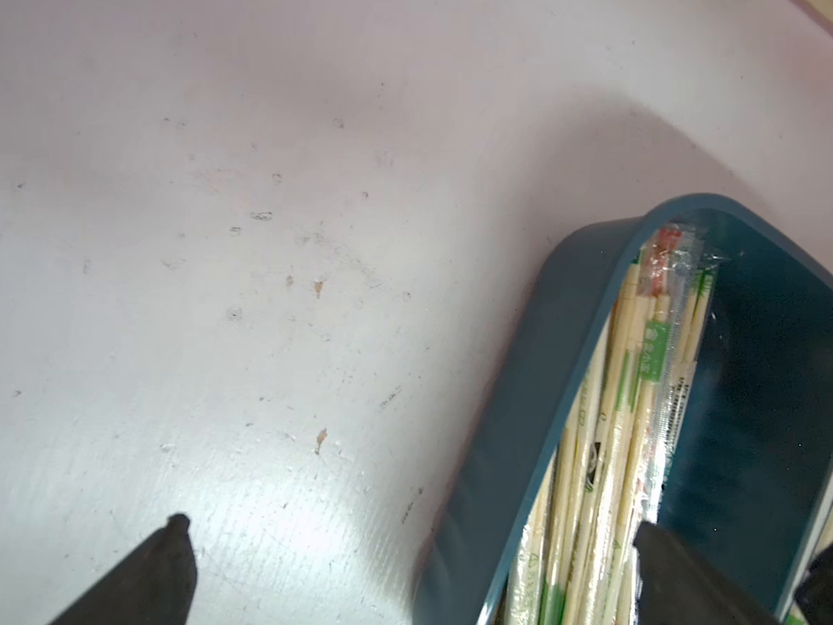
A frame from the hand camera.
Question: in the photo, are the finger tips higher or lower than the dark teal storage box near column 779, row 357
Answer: The finger tips are lower in the photo.

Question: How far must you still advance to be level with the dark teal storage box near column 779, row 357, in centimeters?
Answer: Approx. 14.8 cm.

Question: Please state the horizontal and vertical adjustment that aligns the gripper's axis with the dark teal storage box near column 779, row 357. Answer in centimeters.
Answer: Shift 20.2 cm right and 5.5 cm down.

